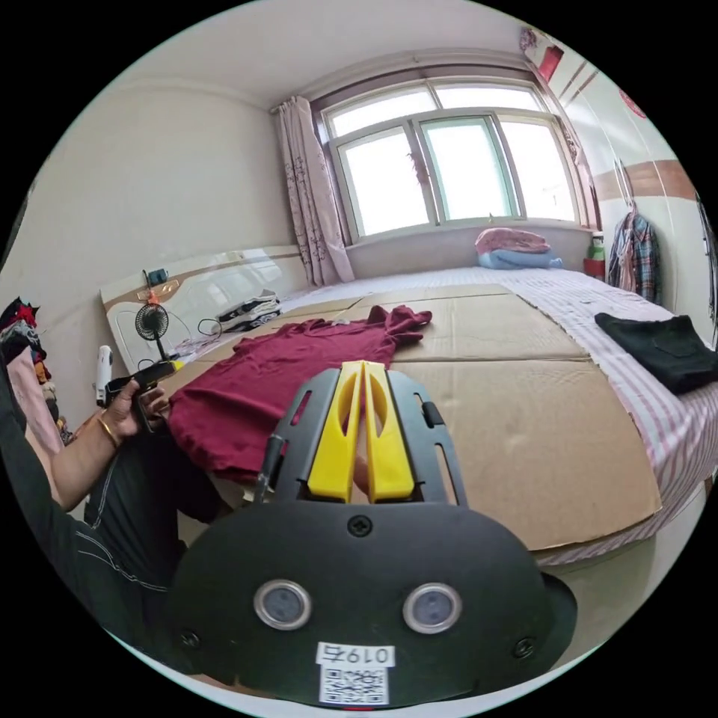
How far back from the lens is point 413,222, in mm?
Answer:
2008
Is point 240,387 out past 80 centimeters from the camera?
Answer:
No
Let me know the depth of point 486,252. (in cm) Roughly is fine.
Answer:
133
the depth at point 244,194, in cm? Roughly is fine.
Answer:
143
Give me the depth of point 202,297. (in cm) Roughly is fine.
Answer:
122
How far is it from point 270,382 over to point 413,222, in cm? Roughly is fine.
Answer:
244
